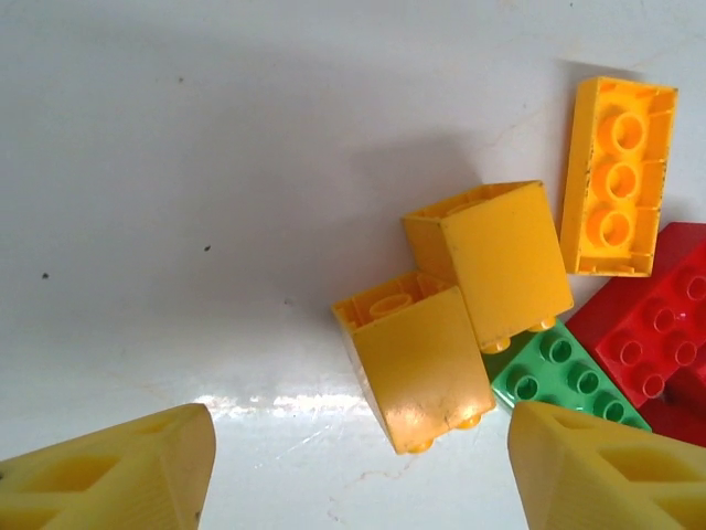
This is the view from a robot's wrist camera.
Sideways direction to move the gripper toward the yellow brick @ (x=623, y=118)?
=> Right
Would going 0.1 meters forward leave the gripper's fingertips short of the green brick @ (x=545, y=367)? Yes or no?
=> No
Must the gripper travel right to line up horizontally with the green brick @ (x=545, y=367), which stays where it is? Yes or no?
=> Yes
To put the green brick @ (x=545, y=367) at the yellow brick @ (x=623, y=118), which way in the frame must it move? Answer with up or down.
=> Up
